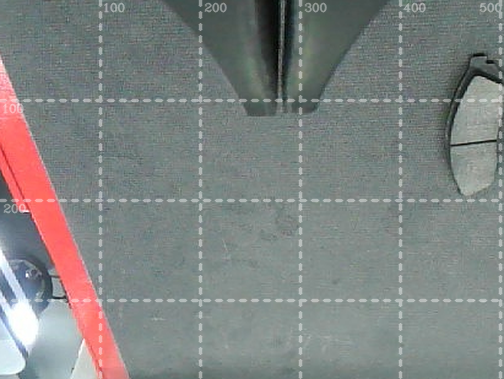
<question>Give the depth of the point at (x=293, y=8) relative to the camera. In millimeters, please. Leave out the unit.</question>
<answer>87</answer>
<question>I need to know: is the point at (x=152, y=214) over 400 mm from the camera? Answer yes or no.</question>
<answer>yes</answer>
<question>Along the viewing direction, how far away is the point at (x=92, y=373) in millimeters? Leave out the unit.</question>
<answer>681</answer>
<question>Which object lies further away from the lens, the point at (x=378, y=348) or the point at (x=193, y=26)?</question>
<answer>point at (x=378, y=348)</answer>
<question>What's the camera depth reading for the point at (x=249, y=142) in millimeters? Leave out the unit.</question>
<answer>465</answer>
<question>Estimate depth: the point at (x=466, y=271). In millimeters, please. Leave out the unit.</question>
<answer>533</answer>
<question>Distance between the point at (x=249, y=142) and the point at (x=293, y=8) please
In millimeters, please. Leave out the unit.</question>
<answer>379</answer>
